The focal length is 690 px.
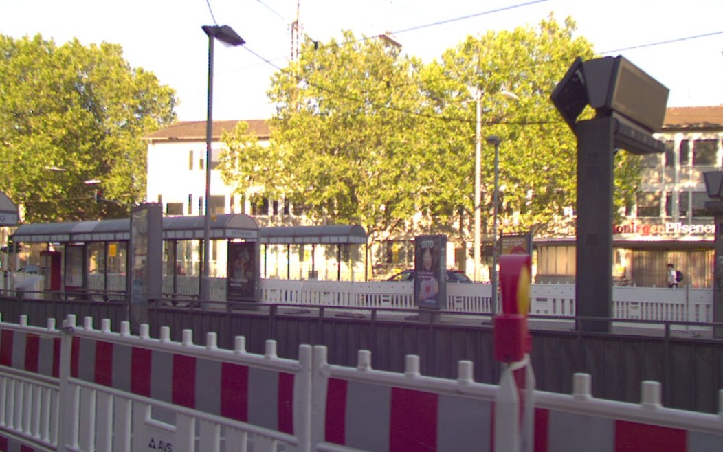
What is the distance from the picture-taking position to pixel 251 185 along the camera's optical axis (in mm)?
48837

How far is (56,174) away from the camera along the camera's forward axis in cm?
5589

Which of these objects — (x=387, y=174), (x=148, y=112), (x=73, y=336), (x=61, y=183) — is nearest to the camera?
(x=73, y=336)

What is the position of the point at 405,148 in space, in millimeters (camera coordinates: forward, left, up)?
(38963, -2350, 4249)

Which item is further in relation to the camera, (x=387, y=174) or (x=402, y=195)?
(x=387, y=174)

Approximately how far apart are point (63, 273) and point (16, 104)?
3441 centimetres

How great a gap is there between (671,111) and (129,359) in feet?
187

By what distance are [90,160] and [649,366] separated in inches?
2521

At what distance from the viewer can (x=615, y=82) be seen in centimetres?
642

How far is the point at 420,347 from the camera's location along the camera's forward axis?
23.0ft

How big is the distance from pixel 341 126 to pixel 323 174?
211 inches

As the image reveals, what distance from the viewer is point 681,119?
54235 millimetres

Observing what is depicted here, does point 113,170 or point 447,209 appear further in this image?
point 113,170

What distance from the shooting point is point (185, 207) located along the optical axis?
188 feet

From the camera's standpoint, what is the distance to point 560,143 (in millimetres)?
45015

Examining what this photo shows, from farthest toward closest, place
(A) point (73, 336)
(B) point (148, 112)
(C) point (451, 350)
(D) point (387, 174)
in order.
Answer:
(B) point (148, 112)
(D) point (387, 174)
(A) point (73, 336)
(C) point (451, 350)

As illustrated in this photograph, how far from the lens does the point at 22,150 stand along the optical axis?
56.9 m

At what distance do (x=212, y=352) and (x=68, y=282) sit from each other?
21.1 meters

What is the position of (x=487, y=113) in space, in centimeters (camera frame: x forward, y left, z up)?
(4902, -870, 765)

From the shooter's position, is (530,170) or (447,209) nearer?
(530,170)

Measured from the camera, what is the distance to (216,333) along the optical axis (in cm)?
861

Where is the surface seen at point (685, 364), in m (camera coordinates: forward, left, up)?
(5.68, -2.59, -1.08)

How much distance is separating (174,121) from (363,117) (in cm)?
3489
